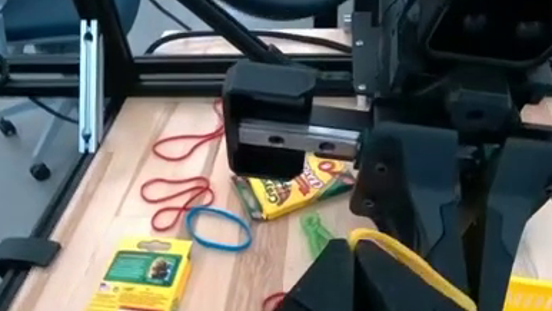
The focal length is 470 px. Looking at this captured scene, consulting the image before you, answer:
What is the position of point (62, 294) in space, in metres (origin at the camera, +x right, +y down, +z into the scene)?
(-0.185, 0.121, 0.411)

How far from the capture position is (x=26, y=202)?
5.686 ft

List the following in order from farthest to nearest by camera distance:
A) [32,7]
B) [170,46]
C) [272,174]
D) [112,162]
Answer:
[32,7], [170,46], [112,162], [272,174]

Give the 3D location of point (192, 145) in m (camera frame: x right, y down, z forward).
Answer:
(-0.096, -0.011, 0.548)

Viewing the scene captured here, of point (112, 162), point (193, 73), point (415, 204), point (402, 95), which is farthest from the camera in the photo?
point (193, 73)

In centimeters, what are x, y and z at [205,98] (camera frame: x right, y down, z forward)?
(-9.1, -7.4, 61.9)

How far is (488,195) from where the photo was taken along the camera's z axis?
15.6 cm

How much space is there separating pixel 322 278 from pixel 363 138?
0.103 metres

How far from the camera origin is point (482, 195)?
16.0 centimetres

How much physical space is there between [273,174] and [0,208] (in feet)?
5.947

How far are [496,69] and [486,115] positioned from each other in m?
0.018

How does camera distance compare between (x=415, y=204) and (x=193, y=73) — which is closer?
(x=415, y=204)

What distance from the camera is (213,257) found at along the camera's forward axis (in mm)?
426

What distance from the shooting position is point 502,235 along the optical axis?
0.149 metres

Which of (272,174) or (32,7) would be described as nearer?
(272,174)

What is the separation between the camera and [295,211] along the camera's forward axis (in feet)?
1.504

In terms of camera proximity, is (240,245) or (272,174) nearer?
(272,174)

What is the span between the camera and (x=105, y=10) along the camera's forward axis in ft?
1.830

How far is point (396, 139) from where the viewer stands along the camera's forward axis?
15.7cm

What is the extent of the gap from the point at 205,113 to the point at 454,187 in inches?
18.24

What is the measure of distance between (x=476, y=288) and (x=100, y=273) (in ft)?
1.191

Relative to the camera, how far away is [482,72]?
17.1cm

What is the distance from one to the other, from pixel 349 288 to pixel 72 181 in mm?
502
